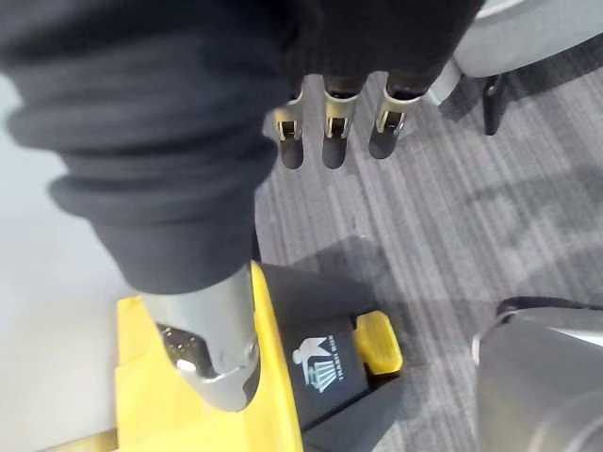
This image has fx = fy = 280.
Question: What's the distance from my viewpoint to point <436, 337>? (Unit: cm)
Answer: Roughly 55.6 cm

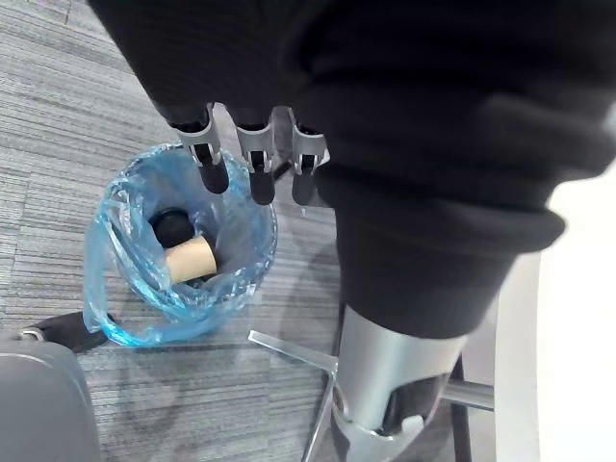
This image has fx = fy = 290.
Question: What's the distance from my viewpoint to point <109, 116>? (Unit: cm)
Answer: Roughly 56.4 cm

